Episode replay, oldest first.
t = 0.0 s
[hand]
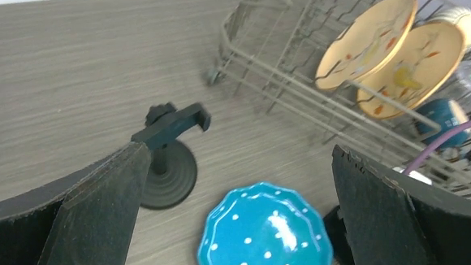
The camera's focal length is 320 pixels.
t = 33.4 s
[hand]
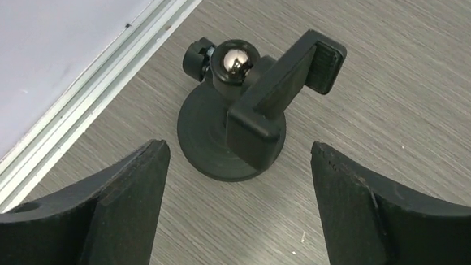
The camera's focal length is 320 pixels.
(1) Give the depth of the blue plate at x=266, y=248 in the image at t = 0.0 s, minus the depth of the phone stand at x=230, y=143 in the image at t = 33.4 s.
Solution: 31.2 cm.
